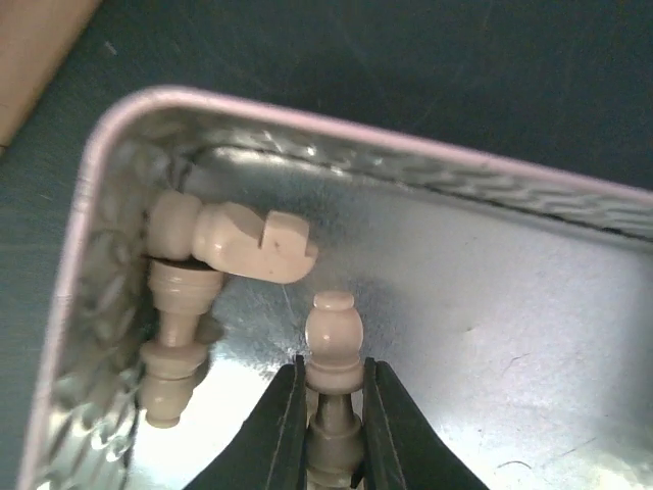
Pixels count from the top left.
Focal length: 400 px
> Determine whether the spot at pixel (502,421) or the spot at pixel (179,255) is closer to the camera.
the spot at pixel (179,255)
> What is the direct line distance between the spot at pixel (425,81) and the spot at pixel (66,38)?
9.5 cm
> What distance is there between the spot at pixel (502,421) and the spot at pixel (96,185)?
11.7 cm
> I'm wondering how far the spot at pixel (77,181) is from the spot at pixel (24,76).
2.7 cm
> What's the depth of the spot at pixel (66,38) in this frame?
10.2 cm
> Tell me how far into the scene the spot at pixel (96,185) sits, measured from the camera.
6.1 cm
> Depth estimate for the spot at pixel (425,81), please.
10.9 cm
